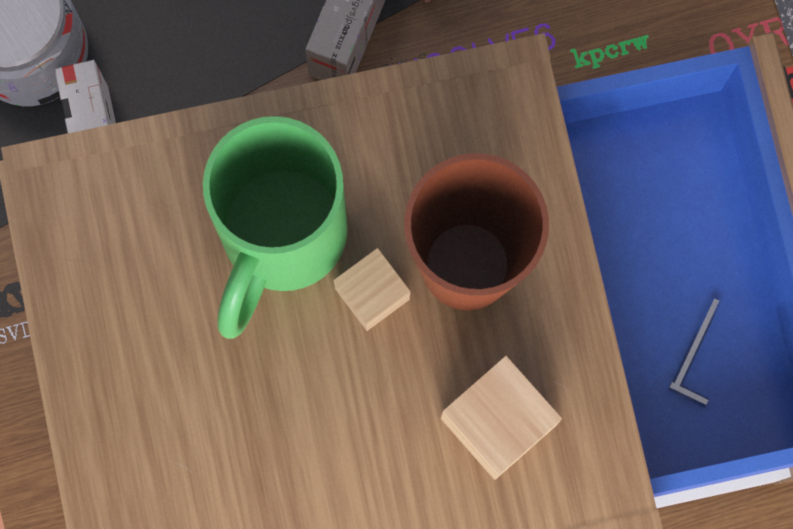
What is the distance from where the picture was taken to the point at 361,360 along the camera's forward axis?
105.0cm

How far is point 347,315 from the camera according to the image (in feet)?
3.459

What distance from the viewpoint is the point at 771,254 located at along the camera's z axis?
3.693ft

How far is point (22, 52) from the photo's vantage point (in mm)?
1360

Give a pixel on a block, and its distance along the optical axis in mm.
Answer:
(372, 289), 1029 mm

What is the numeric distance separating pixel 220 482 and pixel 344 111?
203mm

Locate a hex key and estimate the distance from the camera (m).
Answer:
(691,355), 1.135 m

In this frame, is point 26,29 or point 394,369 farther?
point 26,29

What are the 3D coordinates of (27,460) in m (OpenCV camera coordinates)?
(-0.255, 0.136, 1.417)

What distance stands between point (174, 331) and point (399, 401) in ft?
0.396

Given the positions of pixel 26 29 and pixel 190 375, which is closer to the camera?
pixel 190 375

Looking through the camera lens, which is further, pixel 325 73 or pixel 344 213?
pixel 325 73

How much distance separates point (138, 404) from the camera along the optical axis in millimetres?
1046

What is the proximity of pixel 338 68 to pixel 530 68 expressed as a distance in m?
0.351

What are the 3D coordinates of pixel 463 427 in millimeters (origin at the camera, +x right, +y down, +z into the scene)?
(33, 80, 1003)

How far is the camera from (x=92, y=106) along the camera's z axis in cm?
138.4

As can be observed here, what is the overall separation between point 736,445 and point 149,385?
0.327 metres

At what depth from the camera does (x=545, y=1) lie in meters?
1.475

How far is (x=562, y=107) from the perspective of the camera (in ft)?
3.675
